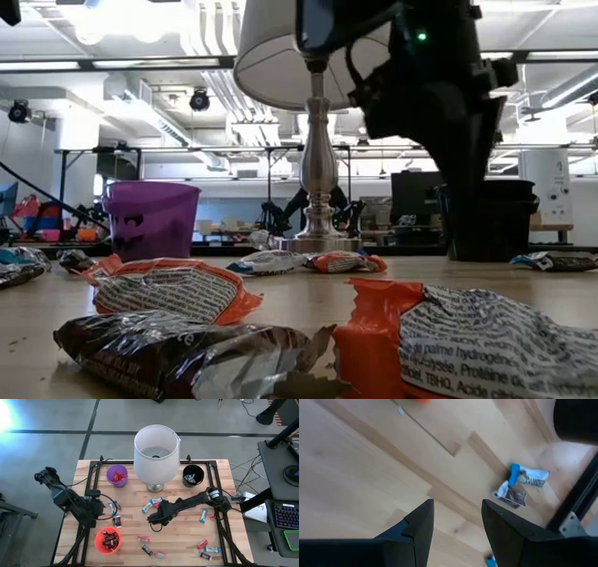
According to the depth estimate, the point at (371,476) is 15.4 centimetres from the camera.
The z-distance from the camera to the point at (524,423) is 22.3 centimetres.
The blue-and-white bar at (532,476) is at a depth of 23.8 centimetres.
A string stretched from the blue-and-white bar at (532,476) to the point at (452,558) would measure 17.8 centimetres.
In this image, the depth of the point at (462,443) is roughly 18.8 centimetres.
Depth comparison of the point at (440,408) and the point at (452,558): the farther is the point at (452,558).
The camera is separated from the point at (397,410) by 14.8 centimetres.
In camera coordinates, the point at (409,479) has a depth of 17.2 centimetres.
